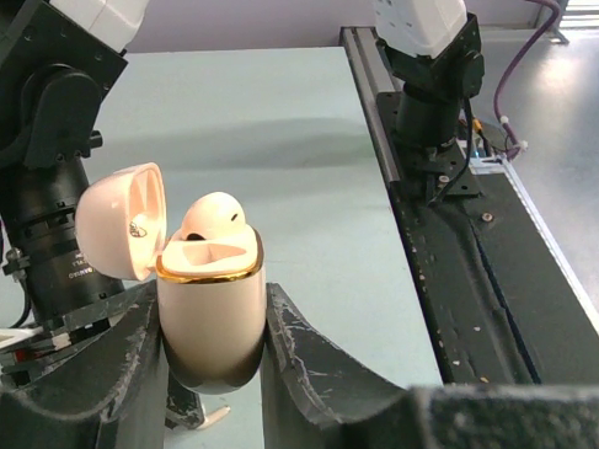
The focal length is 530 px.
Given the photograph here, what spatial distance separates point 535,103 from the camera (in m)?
0.685

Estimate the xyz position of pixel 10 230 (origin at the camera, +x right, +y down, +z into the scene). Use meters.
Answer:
(-0.169, 0.004, 0.289)

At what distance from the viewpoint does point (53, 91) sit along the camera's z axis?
24.3 cm

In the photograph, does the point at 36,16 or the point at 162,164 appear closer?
the point at 36,16

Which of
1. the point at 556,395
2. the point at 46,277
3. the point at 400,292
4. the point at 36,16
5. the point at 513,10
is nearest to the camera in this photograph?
the point at 556,395

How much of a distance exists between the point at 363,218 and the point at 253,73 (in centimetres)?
31.3

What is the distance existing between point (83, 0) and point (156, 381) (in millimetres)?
220

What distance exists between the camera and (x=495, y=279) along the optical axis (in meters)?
0.468

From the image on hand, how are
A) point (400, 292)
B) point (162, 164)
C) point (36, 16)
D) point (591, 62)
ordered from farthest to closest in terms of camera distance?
point (591, 62)
point (162, 164)
point (400, 292)
point (36, 16)

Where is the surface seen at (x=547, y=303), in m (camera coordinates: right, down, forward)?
(0.195, 0.063, 0.452)

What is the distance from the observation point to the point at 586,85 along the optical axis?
72.2 cm

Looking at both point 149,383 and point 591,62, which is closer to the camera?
point 149,383

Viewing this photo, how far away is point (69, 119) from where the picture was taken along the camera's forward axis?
0.260 m

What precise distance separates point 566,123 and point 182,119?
44.8 cm

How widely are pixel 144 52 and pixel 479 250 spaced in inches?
23.68

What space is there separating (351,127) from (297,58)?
186 mm

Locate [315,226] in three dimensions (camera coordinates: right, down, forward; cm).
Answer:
(1.3, 0.2, 51.2)

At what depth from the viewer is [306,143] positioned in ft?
2.008

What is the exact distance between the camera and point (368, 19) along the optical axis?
831 mm

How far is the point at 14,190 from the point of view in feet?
0.928

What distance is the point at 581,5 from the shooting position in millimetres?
902

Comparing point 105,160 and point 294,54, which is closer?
point 105,160

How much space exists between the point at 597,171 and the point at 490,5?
37.5 centimetres
